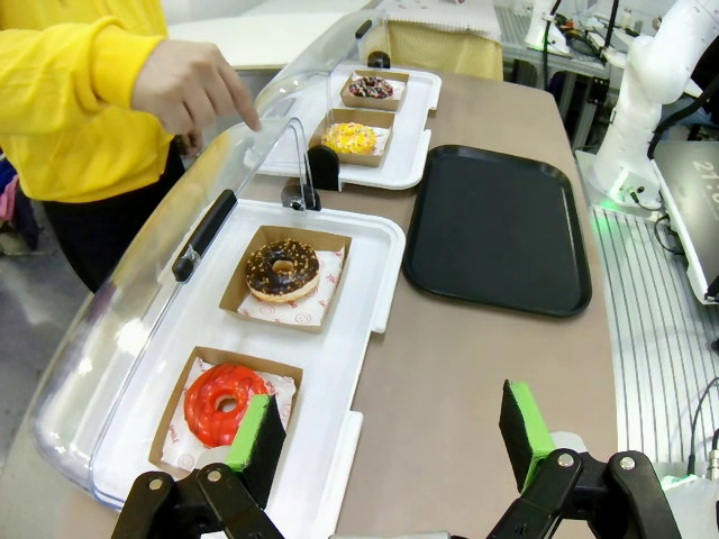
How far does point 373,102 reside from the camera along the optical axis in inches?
30.64

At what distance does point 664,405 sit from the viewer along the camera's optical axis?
52.9cm

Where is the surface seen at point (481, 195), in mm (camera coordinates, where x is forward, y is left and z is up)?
(634, -186, 155)

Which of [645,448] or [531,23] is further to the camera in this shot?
[531,23]

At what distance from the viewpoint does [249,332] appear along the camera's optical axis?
47.3cm

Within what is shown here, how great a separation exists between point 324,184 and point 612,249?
1.968ft

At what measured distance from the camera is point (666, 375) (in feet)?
1.85

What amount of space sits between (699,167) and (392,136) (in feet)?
2.96

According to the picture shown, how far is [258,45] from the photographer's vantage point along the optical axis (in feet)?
3.75

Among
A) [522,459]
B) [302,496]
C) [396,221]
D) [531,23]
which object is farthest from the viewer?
[531,23]

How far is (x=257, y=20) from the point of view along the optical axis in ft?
4.55

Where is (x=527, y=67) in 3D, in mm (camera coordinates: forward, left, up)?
(1917, -894, 1247)

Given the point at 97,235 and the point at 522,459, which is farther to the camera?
the point at 97,235

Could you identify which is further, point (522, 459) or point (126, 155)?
point (126, 155)

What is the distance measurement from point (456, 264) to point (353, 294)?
0.15 metres

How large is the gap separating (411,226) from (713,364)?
25.39 inches

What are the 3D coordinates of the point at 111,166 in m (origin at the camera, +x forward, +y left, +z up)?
(0.592, 0.449, 0.217)

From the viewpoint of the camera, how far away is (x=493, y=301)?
1.637 ft

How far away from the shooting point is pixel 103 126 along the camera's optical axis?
53.5 cm

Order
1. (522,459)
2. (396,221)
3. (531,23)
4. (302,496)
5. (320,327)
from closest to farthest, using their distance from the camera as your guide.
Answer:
(522,459)
(302,496)
(320,327)
(396,221)
(531,23)

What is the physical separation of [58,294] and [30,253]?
55.1 cm

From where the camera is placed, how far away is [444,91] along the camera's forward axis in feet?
2.89

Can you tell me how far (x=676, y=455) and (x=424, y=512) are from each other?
45.3cm
